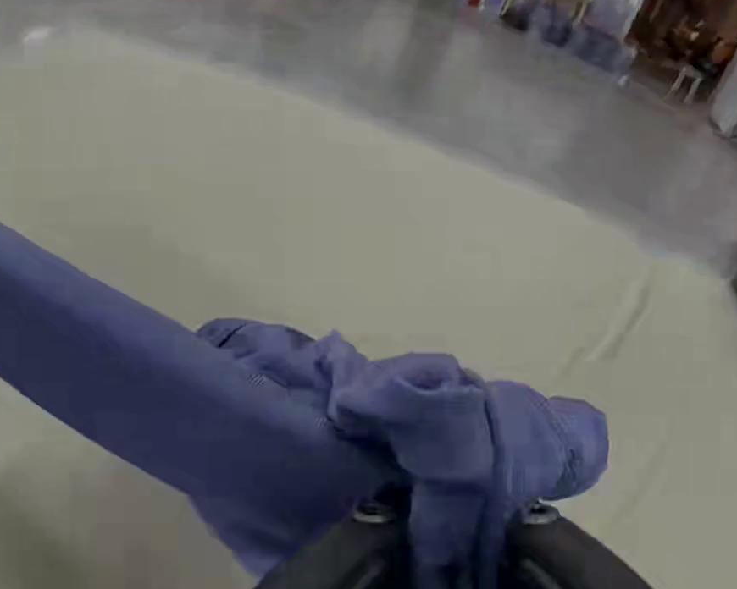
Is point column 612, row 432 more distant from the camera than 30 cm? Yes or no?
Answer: Yes.
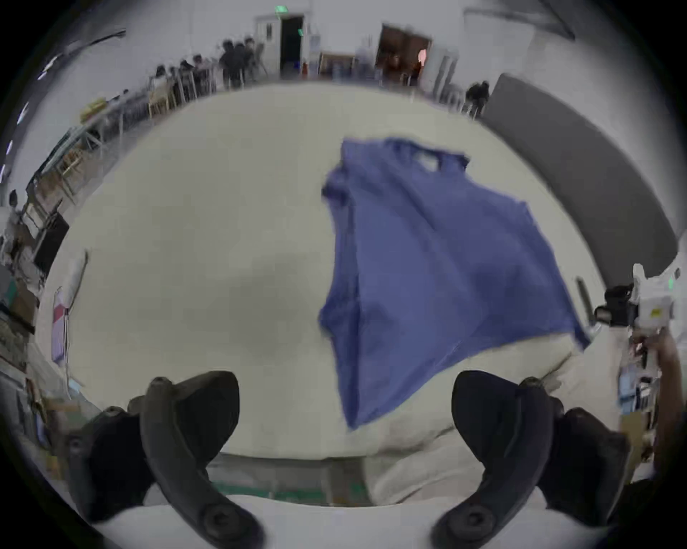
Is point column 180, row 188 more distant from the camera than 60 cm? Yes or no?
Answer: No.
